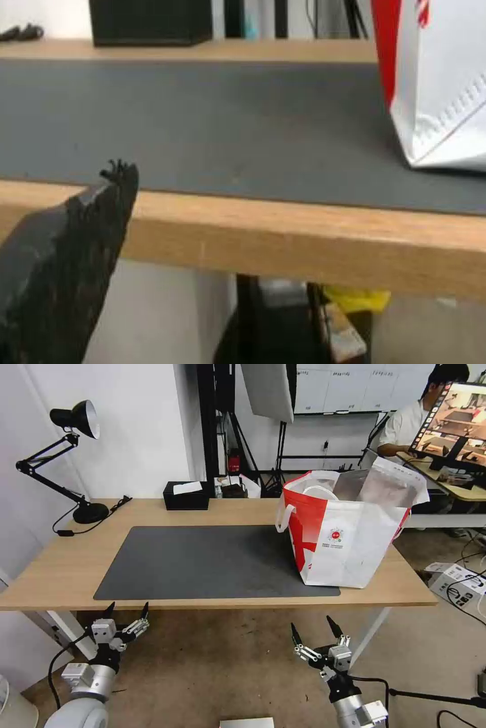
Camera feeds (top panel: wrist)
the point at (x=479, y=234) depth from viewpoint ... 196 mm
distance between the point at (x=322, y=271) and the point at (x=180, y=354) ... 1056 mm
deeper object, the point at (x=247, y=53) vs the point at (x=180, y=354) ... The point at (x=180, y=354)
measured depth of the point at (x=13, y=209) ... 279 mm
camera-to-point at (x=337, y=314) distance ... 1272 mm
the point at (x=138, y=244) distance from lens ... 252 mm
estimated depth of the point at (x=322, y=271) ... 217 mm
